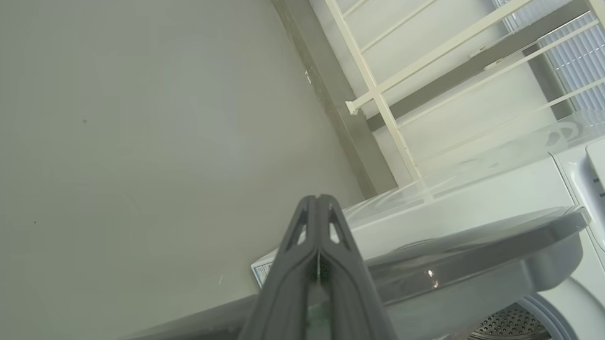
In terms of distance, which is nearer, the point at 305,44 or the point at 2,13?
the point at 2,13

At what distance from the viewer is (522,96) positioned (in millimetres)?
1075

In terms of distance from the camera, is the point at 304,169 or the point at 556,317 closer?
the point at 556,317

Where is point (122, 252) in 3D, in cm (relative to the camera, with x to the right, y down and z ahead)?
(-35.1, 16.2, 61.4)

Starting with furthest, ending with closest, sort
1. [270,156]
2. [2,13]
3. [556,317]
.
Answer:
[270,156] > [2,13] > [556,317]

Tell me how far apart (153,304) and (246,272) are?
0.231 meters

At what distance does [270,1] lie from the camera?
1.375m

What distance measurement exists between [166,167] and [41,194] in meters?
0.243

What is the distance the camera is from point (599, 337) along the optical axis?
1.267 feet

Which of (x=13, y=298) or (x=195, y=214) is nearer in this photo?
(x=13, y=298)

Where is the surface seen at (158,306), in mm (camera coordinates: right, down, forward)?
(-285, 271, 626)

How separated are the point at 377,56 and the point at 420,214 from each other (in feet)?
3.217

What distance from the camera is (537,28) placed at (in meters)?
0.970

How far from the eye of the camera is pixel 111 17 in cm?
76.8

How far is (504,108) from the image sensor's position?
44.15 inches

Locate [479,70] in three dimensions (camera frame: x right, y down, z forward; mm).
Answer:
(690, -387, 1125)

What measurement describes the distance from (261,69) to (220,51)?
0.177m

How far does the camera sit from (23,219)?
52.2cm

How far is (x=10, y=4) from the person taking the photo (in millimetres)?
607

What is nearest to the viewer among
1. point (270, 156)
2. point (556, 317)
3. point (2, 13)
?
point (556, 317)

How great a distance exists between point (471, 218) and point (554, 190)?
0.113 meters

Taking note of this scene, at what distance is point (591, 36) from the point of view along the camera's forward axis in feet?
2.923

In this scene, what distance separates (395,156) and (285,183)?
0.611 meters
